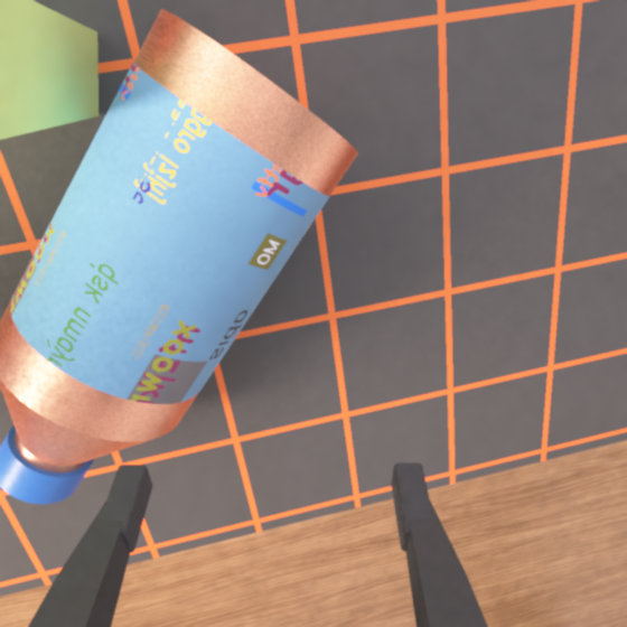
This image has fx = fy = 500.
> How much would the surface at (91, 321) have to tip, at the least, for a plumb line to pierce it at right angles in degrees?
17 deg.
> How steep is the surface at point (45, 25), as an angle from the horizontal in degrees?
90 deg.
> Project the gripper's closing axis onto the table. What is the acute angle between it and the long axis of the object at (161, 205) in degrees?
55 deg.
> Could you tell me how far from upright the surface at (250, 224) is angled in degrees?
69 deg.
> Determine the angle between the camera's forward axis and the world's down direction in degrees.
26 deg.
